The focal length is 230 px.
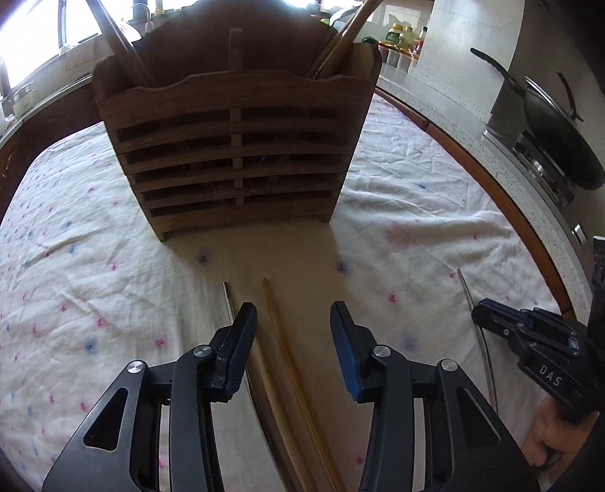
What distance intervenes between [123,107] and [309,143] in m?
0.105

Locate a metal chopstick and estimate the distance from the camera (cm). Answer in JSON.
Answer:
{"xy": [228, 303], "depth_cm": 13.9}

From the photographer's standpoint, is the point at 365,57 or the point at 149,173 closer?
the point at 365,57

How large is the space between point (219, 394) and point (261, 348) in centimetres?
6.3

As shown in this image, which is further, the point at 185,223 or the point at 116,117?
the point at 185,223

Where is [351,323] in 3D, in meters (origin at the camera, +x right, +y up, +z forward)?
(0.026, -0.032, 0.094)

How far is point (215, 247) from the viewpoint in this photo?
163 millimetres

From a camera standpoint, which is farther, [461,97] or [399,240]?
[461,97]

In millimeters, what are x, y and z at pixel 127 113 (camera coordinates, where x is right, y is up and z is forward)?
(-81, 67, 79)

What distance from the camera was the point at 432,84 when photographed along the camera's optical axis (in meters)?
0.537

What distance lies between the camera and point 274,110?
10.4cm

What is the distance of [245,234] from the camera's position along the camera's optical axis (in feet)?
0.564

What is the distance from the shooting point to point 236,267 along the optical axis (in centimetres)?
15.6

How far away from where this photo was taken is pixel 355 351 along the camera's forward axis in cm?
7.9

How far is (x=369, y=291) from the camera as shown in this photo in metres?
0.157

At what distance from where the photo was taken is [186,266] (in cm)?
15.1

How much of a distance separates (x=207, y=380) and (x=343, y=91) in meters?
0.143

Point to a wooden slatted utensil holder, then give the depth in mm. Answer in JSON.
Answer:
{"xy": [235, 151], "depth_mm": 119}

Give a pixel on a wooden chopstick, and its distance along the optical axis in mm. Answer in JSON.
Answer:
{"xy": [280, 341], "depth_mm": 129}

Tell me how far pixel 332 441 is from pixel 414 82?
2.627ft

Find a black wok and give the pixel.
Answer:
(559,125)
